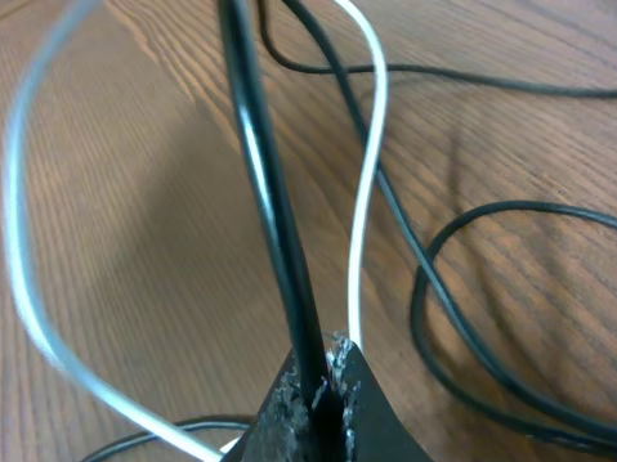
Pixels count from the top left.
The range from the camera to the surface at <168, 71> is 344 mm.
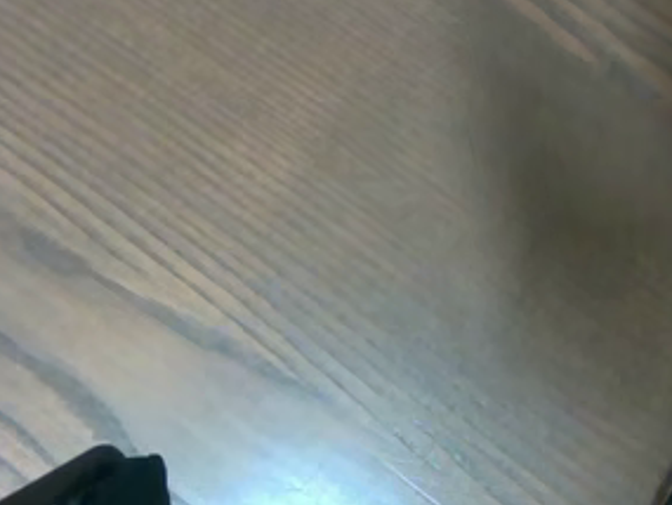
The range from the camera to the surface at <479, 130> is 323 mm.
